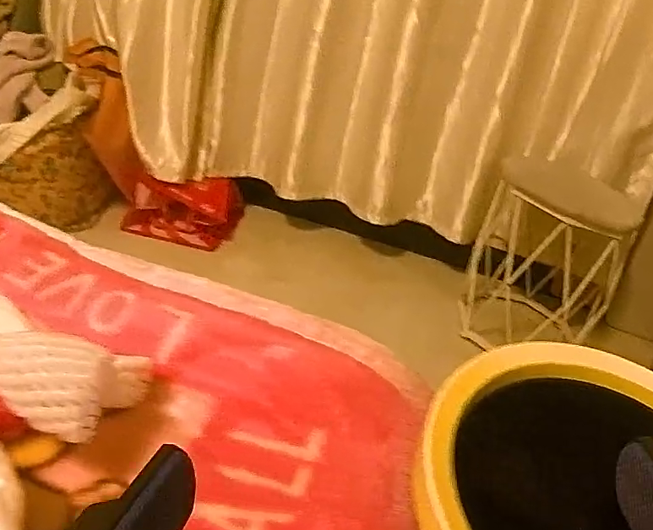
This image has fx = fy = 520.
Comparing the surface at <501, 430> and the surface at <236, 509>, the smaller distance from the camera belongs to the surface at <236, 509>.
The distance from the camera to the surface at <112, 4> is 54.1 in.
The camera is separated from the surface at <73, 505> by 8.6 in.
